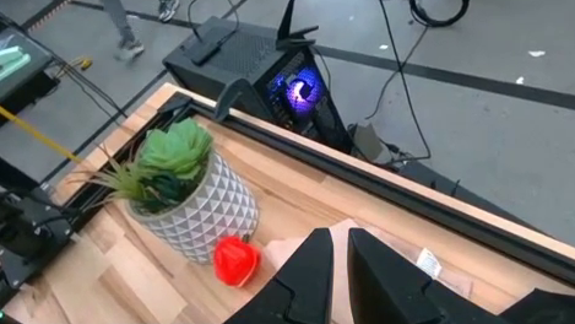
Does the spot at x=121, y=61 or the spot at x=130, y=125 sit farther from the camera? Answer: spot at x=121, y=61
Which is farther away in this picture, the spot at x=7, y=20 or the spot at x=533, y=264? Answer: spot at x=7, y=20
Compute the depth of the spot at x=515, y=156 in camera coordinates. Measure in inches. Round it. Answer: 55
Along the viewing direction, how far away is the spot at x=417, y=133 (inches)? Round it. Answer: 65
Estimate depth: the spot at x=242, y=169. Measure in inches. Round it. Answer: 26
